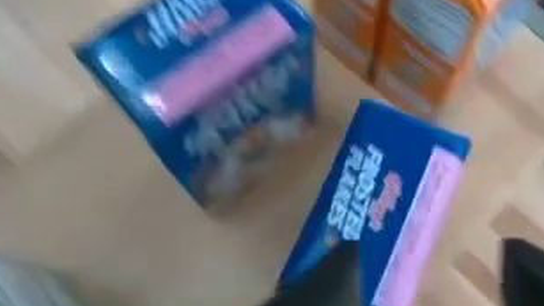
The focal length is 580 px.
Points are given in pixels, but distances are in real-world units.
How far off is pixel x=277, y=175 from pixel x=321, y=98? 5.1 cm
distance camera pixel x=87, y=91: 50.1 cm
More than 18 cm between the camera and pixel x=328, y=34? Yes
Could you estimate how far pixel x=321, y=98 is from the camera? 32.3 cm
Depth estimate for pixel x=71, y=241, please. 30.6 cm
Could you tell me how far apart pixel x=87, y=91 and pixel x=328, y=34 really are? 25.9 cm
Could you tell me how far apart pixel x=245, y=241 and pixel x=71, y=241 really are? 8.5 cm
